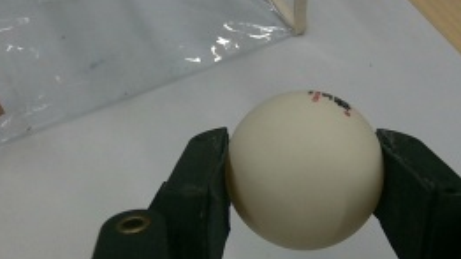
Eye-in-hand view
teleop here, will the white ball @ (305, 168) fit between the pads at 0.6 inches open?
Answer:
no
